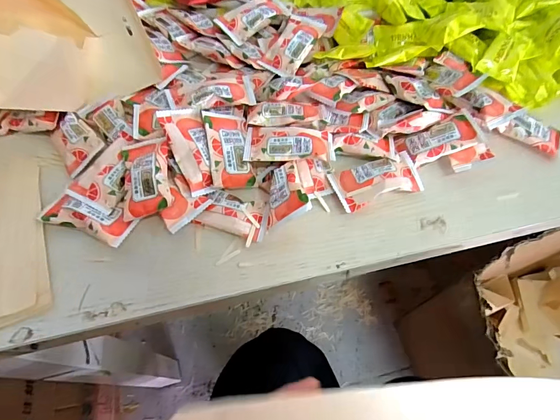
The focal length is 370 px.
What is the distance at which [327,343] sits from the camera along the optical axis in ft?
3.074

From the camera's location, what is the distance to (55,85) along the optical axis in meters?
0.305

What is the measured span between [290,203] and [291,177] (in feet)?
0.080

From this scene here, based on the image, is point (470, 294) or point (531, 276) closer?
point (470, 294)

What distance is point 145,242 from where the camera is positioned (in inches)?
11.41

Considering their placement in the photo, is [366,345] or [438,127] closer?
[438,127]

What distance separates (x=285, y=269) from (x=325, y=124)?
0.435 feet

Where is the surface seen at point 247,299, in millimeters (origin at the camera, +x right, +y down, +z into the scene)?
(-86, 239, 982)

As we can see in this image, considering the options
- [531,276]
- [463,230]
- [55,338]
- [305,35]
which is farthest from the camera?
[531,276]

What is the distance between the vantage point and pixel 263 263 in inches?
11.23

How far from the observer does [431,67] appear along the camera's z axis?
368mm

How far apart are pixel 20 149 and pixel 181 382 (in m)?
0.734

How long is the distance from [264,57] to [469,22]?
202mm

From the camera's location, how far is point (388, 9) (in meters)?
0.366

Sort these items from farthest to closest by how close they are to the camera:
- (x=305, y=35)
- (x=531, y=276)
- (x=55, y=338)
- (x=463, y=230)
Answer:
(x=531, y=276) → (x=305, y=35) → (x=463, y=230) → (x=55, y=338)

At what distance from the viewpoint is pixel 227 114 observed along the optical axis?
331mm

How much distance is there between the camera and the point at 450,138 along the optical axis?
31.7 centimetres

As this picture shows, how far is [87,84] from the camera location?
0.329 metres

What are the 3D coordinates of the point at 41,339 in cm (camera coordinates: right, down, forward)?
(-16.5, 8.9, 25.6)

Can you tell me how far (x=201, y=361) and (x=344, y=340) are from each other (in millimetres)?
362

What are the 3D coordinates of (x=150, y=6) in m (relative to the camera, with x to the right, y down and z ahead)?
(-0.142, -0.224, 0.406)

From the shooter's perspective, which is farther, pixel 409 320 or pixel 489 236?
pixel 409 320
